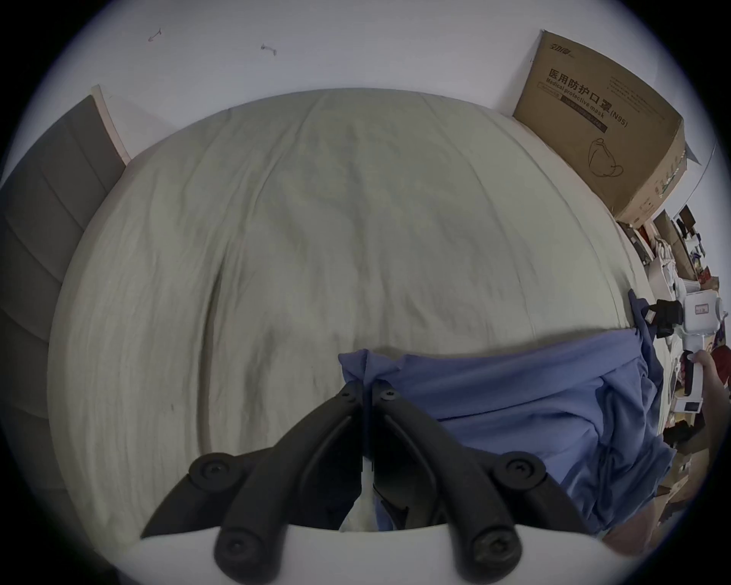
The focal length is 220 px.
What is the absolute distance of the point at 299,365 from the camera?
13.2cm

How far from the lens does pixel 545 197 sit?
0.26 m

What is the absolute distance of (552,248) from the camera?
0.20 meters

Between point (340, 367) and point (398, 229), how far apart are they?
0.12 m

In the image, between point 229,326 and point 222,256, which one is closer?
point 229,326

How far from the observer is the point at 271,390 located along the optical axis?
12.3 cm

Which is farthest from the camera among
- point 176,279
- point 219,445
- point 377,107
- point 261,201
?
point 377,107

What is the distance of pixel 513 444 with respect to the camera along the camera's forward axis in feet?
0.40

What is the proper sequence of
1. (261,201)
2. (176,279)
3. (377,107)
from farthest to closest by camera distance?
(377,107)
(261,201)
(176,279)

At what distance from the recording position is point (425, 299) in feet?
0.52

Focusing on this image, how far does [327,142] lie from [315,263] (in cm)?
21.4

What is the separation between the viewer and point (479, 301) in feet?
0.53

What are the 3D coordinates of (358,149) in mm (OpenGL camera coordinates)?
(-9, 194, -250)

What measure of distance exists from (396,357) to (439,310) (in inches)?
1.89

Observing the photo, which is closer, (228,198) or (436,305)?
(436,305)

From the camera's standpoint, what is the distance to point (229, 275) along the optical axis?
15.7cm

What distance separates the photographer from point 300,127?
0.29 meters

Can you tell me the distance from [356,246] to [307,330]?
3.09 inches

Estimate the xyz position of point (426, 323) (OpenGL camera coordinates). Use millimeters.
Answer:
(43, -21, -150)

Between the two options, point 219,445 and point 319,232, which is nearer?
point 219,445

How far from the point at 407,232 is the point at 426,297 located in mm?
64

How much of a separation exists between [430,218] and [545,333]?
0.16 m

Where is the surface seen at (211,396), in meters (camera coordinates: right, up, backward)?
(-0.108, -0.072, -0.116)
